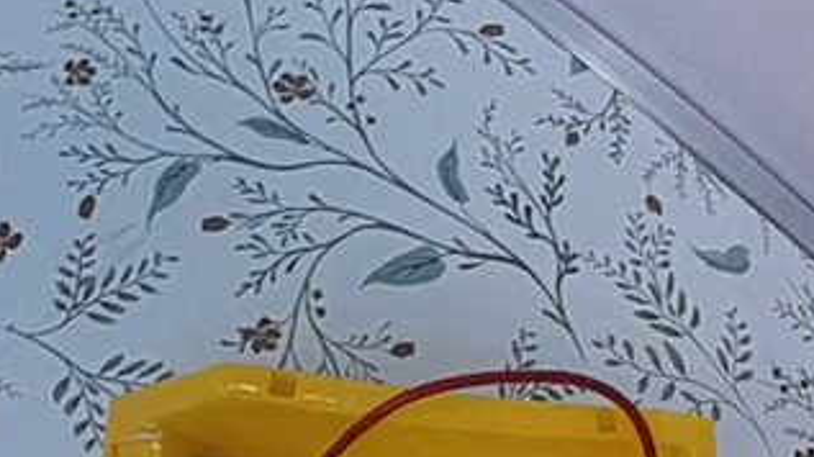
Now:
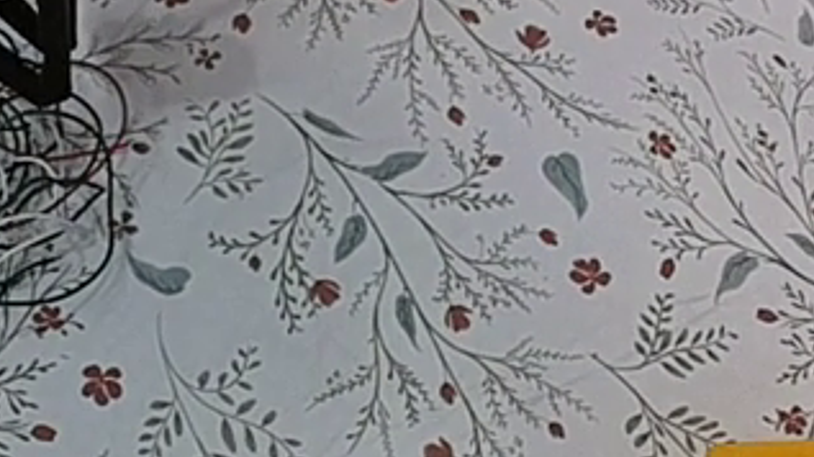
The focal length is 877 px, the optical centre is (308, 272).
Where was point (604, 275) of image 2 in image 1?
[15, 237]
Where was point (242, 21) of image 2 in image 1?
out of view
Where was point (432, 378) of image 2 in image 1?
out of view
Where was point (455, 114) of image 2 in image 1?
out of view
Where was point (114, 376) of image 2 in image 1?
out of view
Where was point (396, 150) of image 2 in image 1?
out of view
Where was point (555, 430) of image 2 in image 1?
out of view
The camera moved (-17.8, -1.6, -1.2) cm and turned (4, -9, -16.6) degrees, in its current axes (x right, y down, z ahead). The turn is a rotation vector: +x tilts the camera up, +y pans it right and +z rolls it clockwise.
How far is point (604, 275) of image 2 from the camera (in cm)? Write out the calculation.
Match in image 1: (15, 237)
Lens distortion: too large to triangulate
Estimated depth ≈ 35.0 cm
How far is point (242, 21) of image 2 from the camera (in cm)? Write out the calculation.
Match in image 1: out of view, so can't triangulate
Estimated depth ≈ 40.4 cm
